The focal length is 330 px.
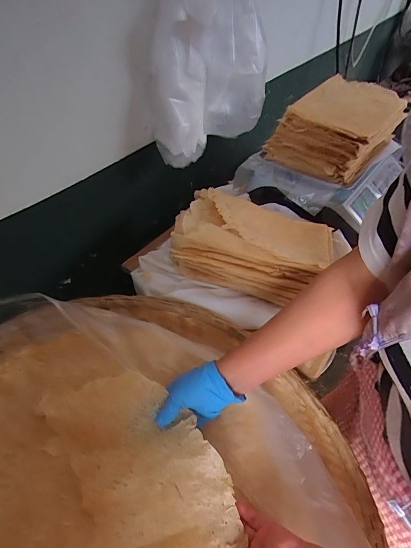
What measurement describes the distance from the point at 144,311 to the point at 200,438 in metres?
0.264

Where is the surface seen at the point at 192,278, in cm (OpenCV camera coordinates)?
(-2.6, 0.8, 63.7)

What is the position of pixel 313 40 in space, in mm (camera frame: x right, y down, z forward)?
(373, -805, 1146)

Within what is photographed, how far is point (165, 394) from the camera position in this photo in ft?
1.576

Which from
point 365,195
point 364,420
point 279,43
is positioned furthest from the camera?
point 279,43

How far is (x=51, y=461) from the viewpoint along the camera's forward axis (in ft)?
1.505

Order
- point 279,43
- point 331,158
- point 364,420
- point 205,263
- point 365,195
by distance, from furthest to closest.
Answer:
point 279,43
point 365,195
point 331,158
point 205,263
point 364,420

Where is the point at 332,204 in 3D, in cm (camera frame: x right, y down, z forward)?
(28.1, -15.4, 73.3)

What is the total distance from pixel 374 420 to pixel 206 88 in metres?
0.628

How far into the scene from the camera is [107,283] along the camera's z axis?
81.4 cm

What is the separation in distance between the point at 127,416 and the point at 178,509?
0.135 meters

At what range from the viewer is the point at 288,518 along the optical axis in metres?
0.390

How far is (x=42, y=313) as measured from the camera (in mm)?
570

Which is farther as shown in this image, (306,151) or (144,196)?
(144,196)

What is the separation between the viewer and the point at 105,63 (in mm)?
445

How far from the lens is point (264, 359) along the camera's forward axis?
1.407ft

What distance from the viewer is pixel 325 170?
719 mm

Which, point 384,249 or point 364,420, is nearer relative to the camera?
point 384,249

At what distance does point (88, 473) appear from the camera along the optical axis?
441 millimetres

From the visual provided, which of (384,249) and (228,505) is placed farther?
(228,505)

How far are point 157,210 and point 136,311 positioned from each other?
0.349 metres

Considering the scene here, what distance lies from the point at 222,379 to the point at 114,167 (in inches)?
19.01

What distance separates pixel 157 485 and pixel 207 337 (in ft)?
0.848
